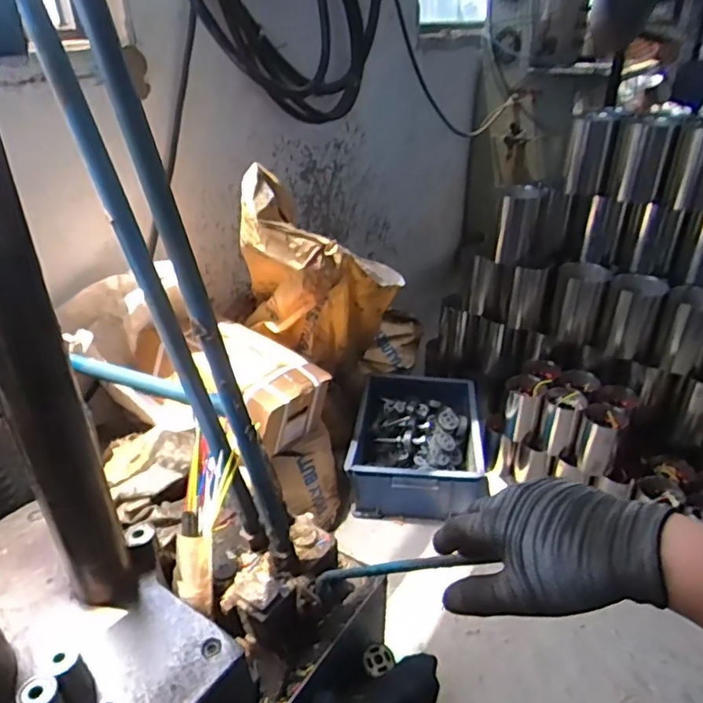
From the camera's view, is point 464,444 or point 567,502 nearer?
point 567,502

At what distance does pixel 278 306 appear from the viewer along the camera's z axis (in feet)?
4.204

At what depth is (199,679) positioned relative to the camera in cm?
54.3

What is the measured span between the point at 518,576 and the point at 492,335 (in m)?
1.129

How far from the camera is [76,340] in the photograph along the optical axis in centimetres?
103.5

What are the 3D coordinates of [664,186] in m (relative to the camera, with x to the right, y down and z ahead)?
(0.638, -0.336, 1.177)

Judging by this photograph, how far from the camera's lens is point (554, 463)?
1.275 m

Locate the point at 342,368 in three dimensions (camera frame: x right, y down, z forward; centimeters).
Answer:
(-2.1, 4.3, 141.3)

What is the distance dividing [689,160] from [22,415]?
1.224 metres

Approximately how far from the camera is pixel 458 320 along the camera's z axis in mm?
1511

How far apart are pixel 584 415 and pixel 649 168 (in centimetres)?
52.2

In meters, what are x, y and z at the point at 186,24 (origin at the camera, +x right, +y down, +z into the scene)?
(-0.320, -0.634, 1.144)

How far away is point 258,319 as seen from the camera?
1.393 m

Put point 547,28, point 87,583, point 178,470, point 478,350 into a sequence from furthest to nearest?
point 547,28 > point 478,350 > point 178,470 > point 87,583

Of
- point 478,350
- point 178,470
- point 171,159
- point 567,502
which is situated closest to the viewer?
point 567,502

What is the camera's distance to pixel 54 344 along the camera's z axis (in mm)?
495

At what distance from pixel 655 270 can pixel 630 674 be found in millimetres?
806

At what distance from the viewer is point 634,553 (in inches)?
13.00

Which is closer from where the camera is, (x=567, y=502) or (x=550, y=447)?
(x=567, y=502)

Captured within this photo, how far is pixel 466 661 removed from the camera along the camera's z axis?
975 mm

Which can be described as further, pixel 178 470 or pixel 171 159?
pixel 171 159

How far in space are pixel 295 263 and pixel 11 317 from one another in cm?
68.0

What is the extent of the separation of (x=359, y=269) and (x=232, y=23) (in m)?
0.578
